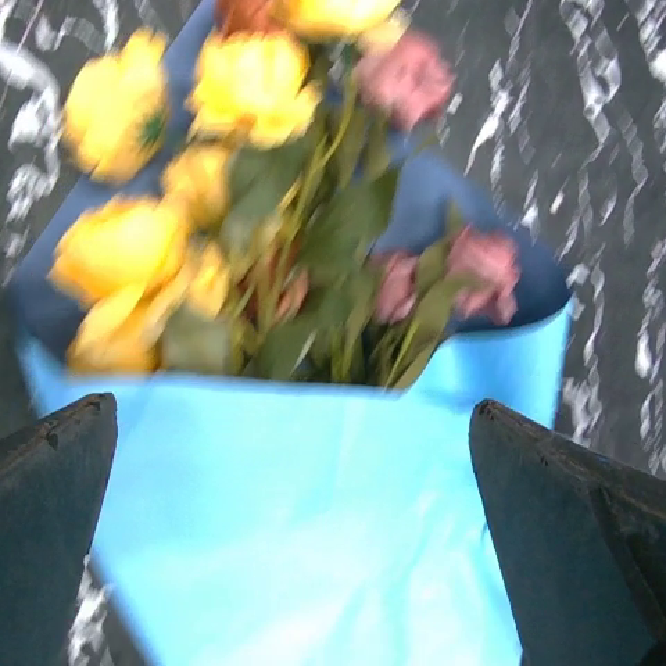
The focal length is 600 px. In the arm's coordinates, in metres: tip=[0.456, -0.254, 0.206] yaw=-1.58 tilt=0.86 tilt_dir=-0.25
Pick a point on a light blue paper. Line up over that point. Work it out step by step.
Light blue paper: at (292, 540)
Going straight down, the gripper lands at: (220, 366)
Offset right in the image ≈ 0.036 m
Offset up in the image ≈ -0.086 m
Image right, in the arm's axes = (cos(yaw), sin(yaw)) = (cos(-1.58), sin(-1.58)) = (-0.009, -1.000)
Image up, in the arm's axes = (-sin(yaw), cos(yaw)) = (1.000, -0.009)
Move = offset right × image right + offset up × image up = 0.036 × (-0.009, -1.000) + (-0.086) × (1.000, -0.009) = (-0.086, -0.035) m
Target = tip + move = (0.456, -0.254) + (-0.086, -0.035) = (0.370, -0.289) m
Distance to move = √((-0.086)² + (-0.035)²) = 0.093 m
Lined up before the move (within 0.02 m)? 0.093 ≥ 0.02, so no
